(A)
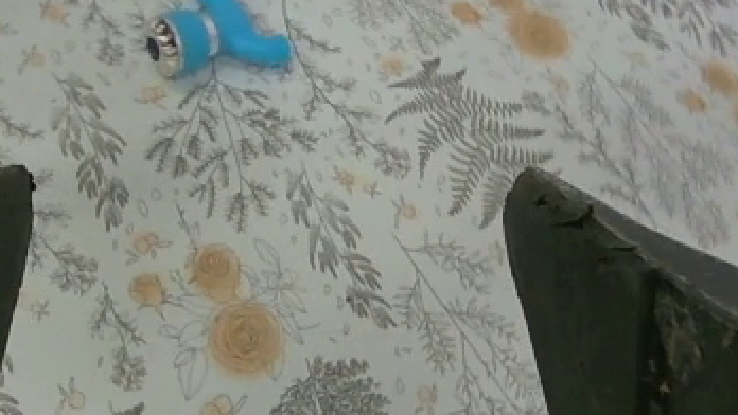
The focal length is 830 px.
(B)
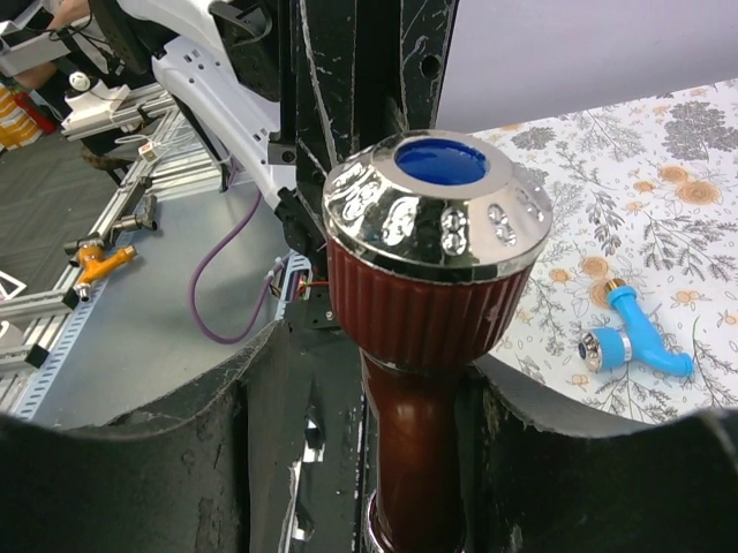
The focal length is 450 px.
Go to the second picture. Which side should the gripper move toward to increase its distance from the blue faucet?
Left

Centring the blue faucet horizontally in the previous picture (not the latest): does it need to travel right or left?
Right

